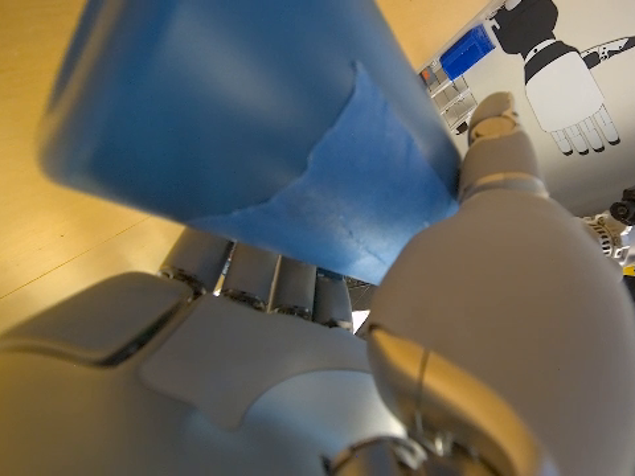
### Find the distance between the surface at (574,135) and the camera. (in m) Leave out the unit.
3.1

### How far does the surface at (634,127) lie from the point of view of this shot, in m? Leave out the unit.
2.7

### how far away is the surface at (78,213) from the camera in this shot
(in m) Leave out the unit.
0.4

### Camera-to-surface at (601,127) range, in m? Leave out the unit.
2.9

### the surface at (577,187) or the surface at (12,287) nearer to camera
surface at (12,287)

